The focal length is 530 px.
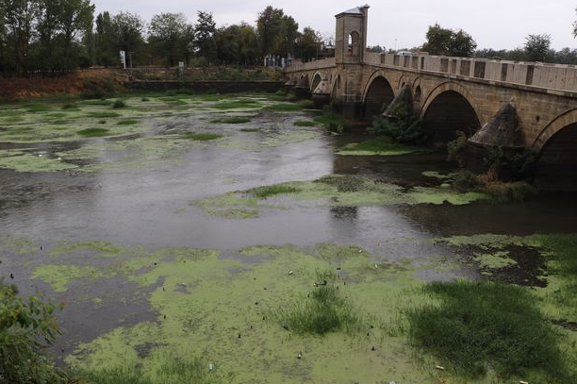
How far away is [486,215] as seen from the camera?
52.6 ft

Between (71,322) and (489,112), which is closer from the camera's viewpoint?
(71,322)

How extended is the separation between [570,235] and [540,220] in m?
1.71

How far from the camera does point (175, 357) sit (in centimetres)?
842

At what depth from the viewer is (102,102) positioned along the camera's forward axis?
51497 millimetres

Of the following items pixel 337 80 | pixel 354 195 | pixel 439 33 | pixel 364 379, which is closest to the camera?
pixel 364 379

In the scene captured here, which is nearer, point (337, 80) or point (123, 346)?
point (123, 346)

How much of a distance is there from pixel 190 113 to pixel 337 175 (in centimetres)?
2458

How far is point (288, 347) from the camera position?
875 cm

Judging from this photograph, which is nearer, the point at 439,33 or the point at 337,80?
the point at 337,80

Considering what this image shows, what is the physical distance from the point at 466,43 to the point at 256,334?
192 ft

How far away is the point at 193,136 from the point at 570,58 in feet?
187

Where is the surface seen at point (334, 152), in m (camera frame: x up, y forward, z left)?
(1.99, 26.51, -2.29)

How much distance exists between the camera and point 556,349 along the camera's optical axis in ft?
27.3

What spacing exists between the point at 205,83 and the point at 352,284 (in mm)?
58791

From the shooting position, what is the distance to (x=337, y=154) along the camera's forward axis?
25995mm

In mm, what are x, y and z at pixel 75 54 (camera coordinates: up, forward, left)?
(15593, 59967, 24075)

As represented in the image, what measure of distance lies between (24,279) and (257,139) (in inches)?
774

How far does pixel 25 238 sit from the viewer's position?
14.0 meters

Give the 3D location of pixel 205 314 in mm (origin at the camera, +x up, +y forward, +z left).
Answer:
(-2279, 9855, 1551)

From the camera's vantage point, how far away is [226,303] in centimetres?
1031

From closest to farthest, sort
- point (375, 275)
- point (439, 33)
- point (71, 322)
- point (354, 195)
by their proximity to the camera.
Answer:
point (71, 322)
point (375, 275)
point (354, 195)
point (439, 33)

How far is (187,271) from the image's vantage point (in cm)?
1183
